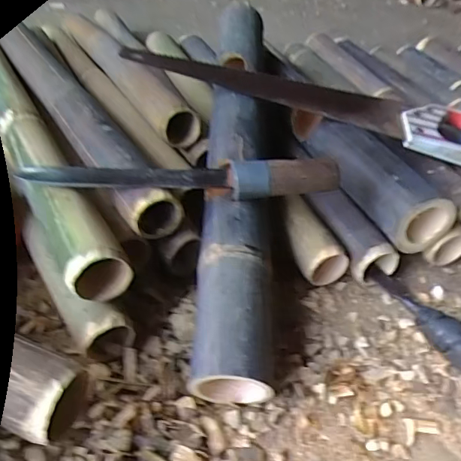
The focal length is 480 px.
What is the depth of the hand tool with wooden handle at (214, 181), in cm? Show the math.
Edge pixels: (20, 179), (338, 169)
Real span ≈ 32.3 cm
Span in pixels = √((338 − 20)² + (179 − 169)²) = 318 px
Depth = focal length × real span / span in pixels = 480 × 32.3 / 318 = 48.8 cm
